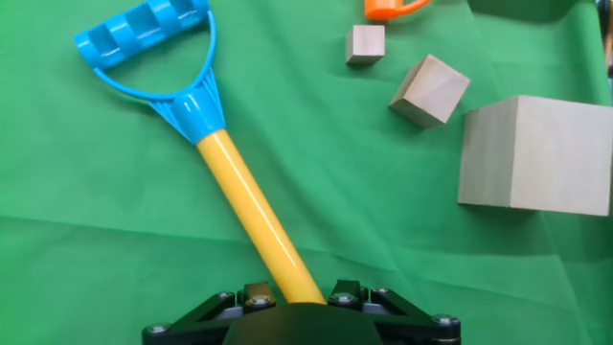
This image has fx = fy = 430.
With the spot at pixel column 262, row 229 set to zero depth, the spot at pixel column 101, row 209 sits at 5 cm.
